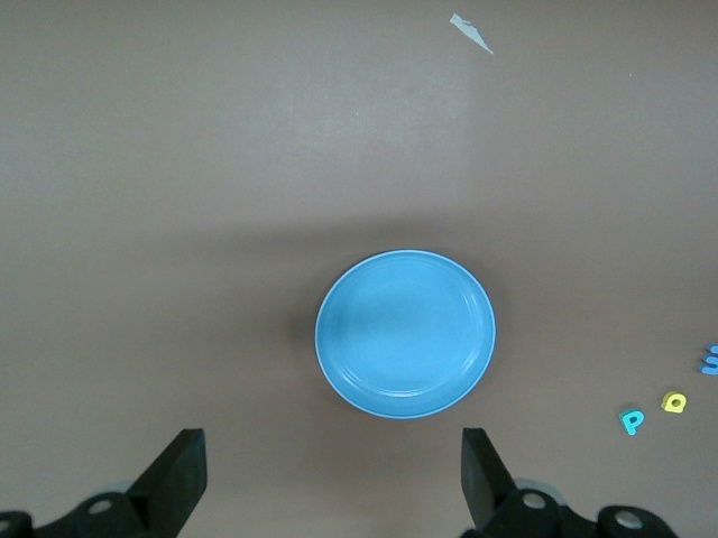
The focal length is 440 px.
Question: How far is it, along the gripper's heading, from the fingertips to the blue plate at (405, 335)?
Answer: Approx. 12.9 inches.

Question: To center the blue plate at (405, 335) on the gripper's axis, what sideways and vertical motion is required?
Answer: Move the gripper 2.3 inches right and 1.4 inches down.

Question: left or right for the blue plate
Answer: Right, judging by the image.

